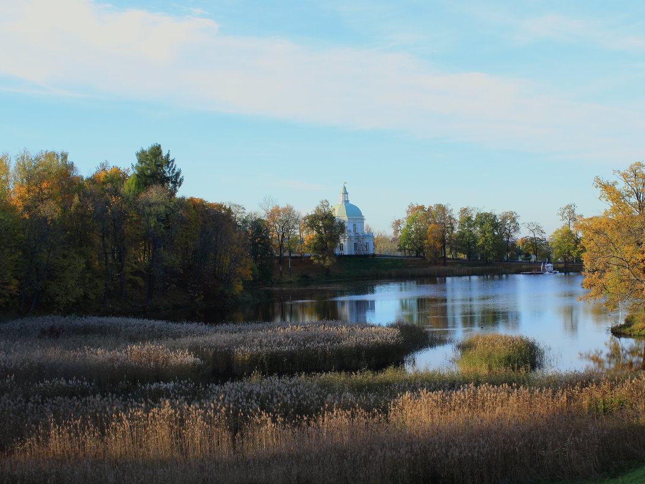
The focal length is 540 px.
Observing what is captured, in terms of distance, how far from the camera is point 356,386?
574 inches

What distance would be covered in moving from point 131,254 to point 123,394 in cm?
3589

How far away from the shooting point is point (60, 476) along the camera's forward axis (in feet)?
24.8

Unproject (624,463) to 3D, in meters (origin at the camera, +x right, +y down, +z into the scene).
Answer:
(4.79, 3.52, 8.50)

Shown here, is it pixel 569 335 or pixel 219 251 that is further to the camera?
pixel 219 251

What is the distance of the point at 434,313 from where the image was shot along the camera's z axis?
123 ft

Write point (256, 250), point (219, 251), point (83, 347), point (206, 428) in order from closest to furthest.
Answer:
point (206, 428), point (83, 347), point (219, 251), point (256, 250)

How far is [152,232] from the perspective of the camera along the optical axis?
4734cm

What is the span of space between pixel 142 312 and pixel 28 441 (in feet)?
124

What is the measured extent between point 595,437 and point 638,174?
940 inches

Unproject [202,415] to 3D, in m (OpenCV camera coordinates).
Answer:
(-2.28, 3.28, 10.24)

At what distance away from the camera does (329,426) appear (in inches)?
376

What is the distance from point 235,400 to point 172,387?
7.24 ft

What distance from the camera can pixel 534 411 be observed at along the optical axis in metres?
10.3

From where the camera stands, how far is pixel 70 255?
128 ft

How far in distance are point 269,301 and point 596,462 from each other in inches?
1859

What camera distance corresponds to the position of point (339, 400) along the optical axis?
39.5 ft

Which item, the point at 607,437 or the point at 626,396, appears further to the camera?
the point at 626,396

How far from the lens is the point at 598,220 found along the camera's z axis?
28.8 metres

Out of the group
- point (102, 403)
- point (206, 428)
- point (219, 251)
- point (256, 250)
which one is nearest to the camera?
point (206, 428)

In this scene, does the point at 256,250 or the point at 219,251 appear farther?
the point at 256,250

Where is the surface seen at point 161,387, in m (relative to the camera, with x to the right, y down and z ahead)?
(-3.87, 3.49, 13.06)

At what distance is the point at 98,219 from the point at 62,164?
12103mm
